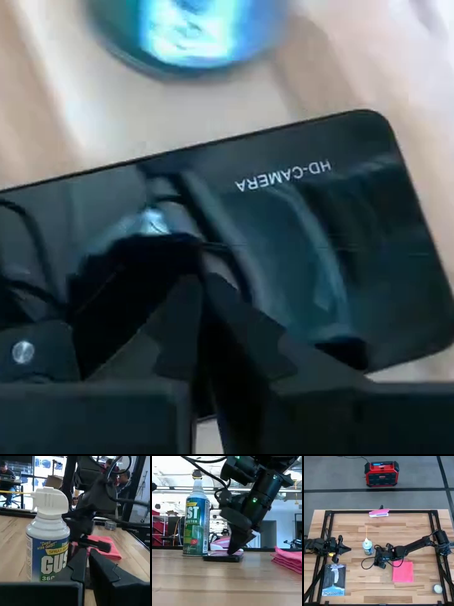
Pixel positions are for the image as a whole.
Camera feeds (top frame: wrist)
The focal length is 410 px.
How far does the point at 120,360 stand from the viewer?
0.201 feet

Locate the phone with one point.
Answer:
[166, 252]

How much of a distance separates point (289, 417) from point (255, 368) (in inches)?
0.50

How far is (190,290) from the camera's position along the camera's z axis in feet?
0.302

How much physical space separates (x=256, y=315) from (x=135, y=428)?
0.163ft

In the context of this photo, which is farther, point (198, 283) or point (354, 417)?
point (198, 283)

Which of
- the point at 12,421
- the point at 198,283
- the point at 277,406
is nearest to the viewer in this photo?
the point at 12,421

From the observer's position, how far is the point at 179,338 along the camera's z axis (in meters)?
0.070

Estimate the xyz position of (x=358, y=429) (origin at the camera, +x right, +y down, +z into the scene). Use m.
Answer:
(0.012, 0.019, 0.040)

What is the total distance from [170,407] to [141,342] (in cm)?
3.5

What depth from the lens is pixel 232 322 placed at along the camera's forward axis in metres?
0.080

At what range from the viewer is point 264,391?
0.202 feet

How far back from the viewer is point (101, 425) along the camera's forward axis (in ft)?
0.109

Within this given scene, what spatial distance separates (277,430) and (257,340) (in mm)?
17

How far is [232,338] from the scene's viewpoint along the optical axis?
0.252 ft

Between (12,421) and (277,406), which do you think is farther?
(277,406)

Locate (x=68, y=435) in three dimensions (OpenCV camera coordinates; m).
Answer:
(-0.014, 0.018, 0.033)

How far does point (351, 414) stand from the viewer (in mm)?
41
